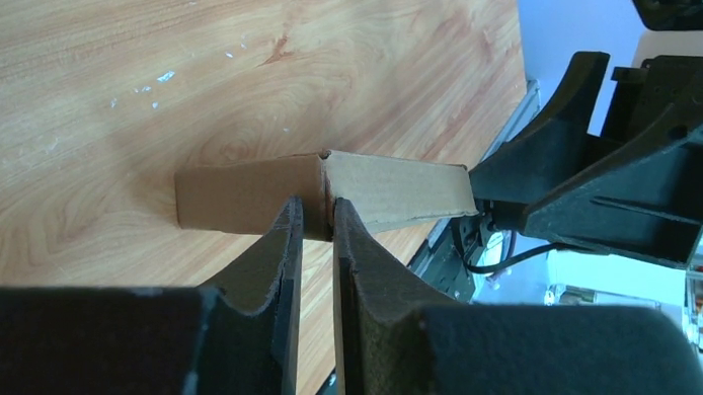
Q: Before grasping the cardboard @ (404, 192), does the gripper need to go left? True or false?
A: False.
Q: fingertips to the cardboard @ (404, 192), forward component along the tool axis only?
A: About 23 millimetres.
